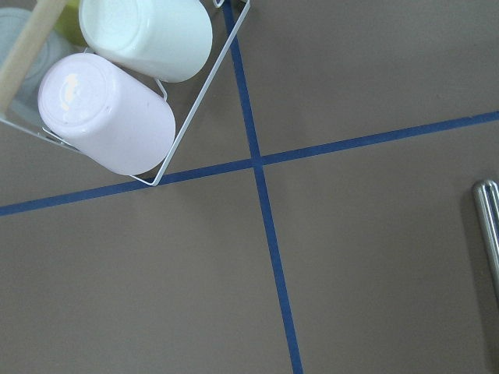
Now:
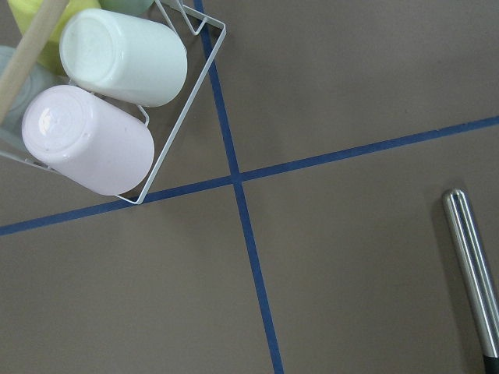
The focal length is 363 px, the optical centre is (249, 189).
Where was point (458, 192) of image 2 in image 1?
[491, 183]
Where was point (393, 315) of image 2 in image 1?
[416, 308]
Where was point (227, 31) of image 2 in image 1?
[251, 5]
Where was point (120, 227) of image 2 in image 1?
[134, 209]
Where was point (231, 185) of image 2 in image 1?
[252, 169]
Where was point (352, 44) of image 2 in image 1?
[384, 23]
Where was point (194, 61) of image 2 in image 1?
[217, 35]
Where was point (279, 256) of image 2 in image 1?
[299, 244]
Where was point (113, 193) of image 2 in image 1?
[128, 173]
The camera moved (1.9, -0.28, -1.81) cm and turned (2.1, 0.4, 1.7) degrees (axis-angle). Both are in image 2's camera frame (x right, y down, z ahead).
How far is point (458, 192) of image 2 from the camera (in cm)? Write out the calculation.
Match in image 1: (491, 183)
Lens distortion: small
Corrected for the turn = (491, 183) rotated by (-2.1, -0.4, -1.7) degrees = (487, 189)
Parallax in x = 487 − 458 = 29 px
Pixels from centre = 487 − 249 = 238 px
Depth = (focal length × move right − pixels from centre × move ahead) ÷ parallax = (363 × 1.9 − 238 × (-1.81)) ÷ 29 = (689.7 − (-430.78)) ÷ 29 = 1120.48 ÷ 29 = 38.6 cm
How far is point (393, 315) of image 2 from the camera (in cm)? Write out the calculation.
Match in image 1: (416, 308)
Lens distortion: small
Corrected for the turn = (416, 308) rotated by (-2.1, -0.4, -1.7) degrees = (419, 317)
Parallax in x = 419 − 393 = 26 px
Pixels from centre = 419 − 249 = 170 px
Depth = (focal length × move right − pixels from centre × move ahead) ÷ parallax = (363 × 1.9 − 170 × (-1.81)) ÷ 26 = (689.7 − (-307.7)) ÷ 26 = 997.4 ÷ 26 = 38.4 cm
